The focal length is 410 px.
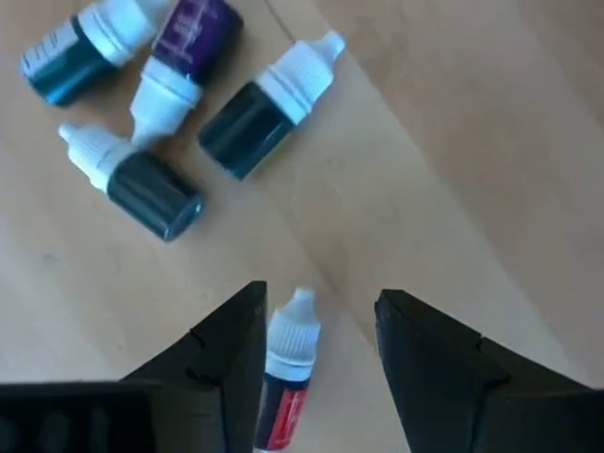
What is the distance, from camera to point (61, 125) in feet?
0.417

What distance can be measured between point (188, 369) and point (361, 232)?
79mm

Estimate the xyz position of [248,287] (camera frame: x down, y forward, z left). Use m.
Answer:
(0.015, 0.101, 0.013)

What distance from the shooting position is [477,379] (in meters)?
0.062

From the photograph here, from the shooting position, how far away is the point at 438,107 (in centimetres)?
12.4

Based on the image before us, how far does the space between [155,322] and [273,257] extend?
0.155 ft

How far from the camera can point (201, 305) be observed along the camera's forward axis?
0.135 m

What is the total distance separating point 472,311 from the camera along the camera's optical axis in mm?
127

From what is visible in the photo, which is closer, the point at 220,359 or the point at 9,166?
the point at 220,359

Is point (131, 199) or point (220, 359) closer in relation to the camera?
point (220, 359)

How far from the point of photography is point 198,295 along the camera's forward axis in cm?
13.5

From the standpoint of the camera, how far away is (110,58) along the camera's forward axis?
0.390ft

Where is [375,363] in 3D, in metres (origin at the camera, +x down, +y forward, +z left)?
(0.044, 0.130, -0.023)

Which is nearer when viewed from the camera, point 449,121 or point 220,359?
point 220,359

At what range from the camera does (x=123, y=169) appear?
119 millimetres

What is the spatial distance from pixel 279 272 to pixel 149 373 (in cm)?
7.4

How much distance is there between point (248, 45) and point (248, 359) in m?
0.098

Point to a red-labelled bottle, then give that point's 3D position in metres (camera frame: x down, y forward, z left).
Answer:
(287,376), at (0.045, 0.121, 0.004)
